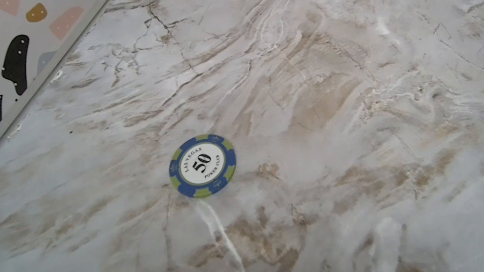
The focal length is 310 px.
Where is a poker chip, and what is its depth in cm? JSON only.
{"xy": [201, 165], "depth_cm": 18.4}
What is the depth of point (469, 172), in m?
0.17
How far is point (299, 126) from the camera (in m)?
0.20
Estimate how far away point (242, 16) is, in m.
0.28
